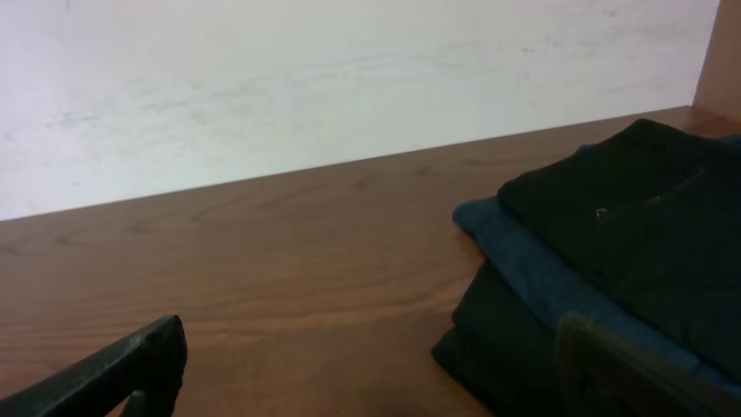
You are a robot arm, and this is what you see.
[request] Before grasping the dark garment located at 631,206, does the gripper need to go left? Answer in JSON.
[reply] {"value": false}
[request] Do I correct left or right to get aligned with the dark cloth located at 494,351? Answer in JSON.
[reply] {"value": "right"}
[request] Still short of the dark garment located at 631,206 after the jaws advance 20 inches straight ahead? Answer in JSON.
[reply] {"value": false}
